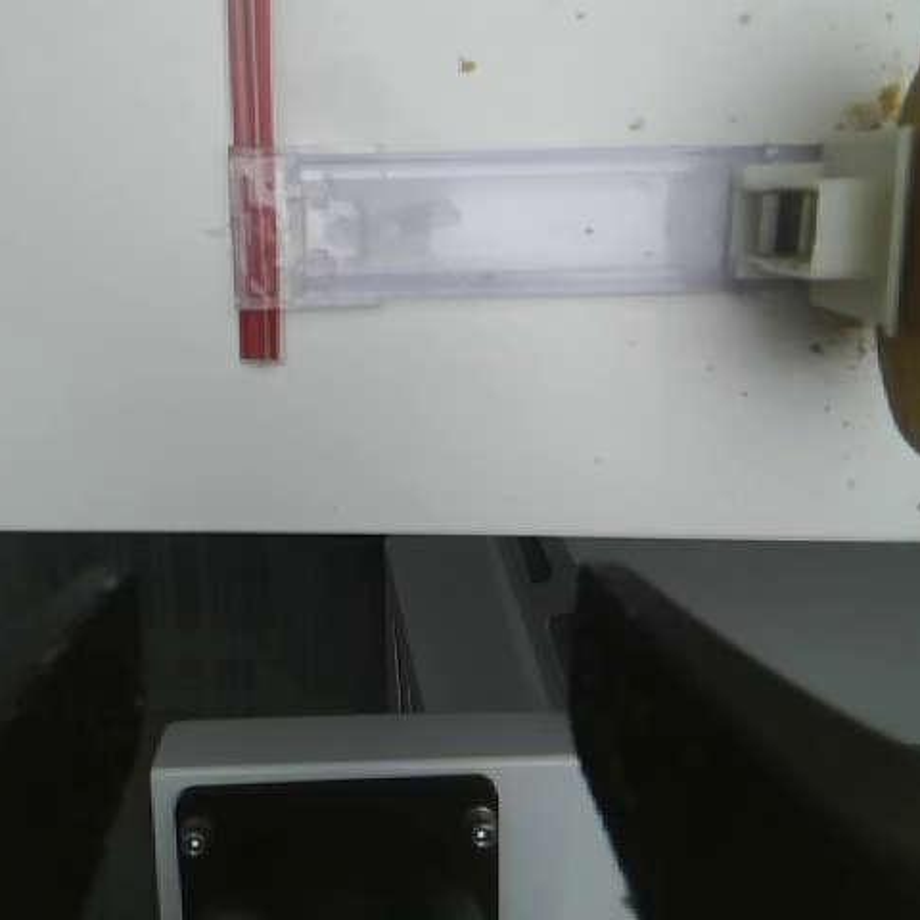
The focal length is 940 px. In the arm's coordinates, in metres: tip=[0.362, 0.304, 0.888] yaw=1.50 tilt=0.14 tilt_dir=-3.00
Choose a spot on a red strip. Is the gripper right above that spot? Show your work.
Red strip: at (257, 138)
Where the gripper would land: (364, 405)
Offset right in the picture: about -0.027 m
Offset up in the picture: about 0.066 m
Picture right, in the arm's axes = (cos(yaw), sin(yaw)) = (cos(1.50), sin(1.50)) = (0.071, 0.997)
Picture up, in the arm's axes = (-sin(yaw), cos(yaw)) = (-0.997, 0.071)
Move = offset right * picture right + offset up * picture up = -0.027 * (0.071, 0.997) + 0.066 * (-0.997, 0.071) = (-0.068, -0.022) m
Goal = tip + move = (0.362, 0.304) + (-0.068, -0.022) = (0.294, 0.282) m
Length of the move = sqrt((-0.068)^2 + (-0.022)^2) = 0.071 m
Lined up (within 0.02 m)? 0.071 >= 0.02, so no
